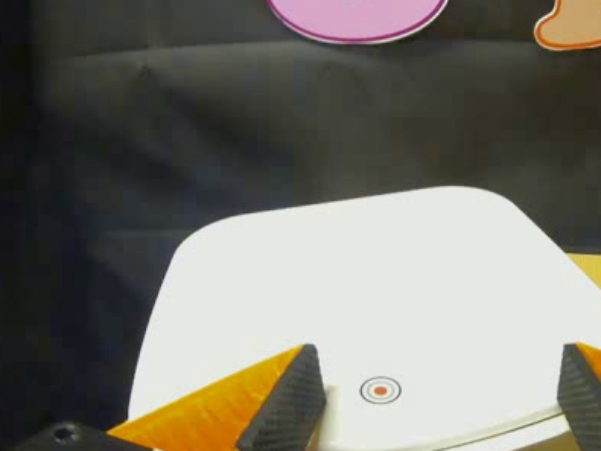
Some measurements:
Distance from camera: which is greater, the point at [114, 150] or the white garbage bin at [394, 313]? the point at [114, 150]
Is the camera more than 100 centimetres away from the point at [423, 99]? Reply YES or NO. NO
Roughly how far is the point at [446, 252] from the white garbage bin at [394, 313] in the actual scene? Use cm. approx. 5.1 centimetres
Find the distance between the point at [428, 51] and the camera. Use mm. approx. 540 millimetres
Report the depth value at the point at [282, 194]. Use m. approx. 0.767 metres
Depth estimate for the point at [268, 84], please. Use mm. approx. 657 millimetres
